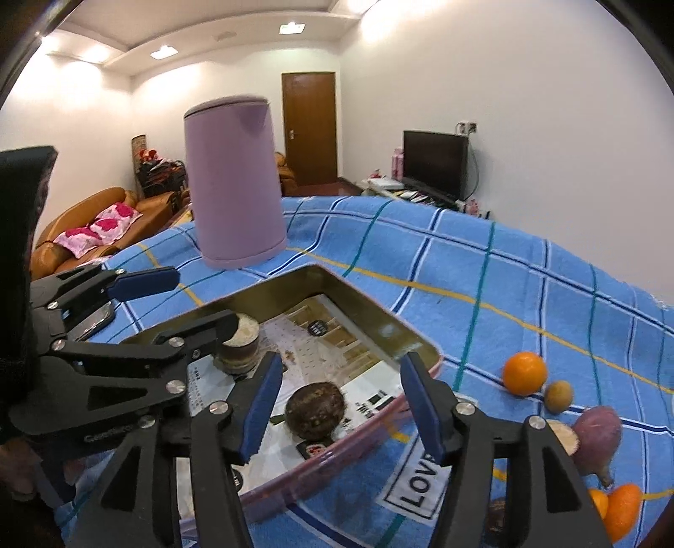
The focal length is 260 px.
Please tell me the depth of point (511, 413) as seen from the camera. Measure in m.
0.147 meters

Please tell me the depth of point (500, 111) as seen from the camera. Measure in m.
1.047 meters

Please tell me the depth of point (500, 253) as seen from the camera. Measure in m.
0.266 meters

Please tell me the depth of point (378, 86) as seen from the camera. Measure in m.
2.270 meters

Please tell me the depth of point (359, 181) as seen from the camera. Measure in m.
3.444 meters

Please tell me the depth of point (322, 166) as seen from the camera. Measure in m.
4.036 meters

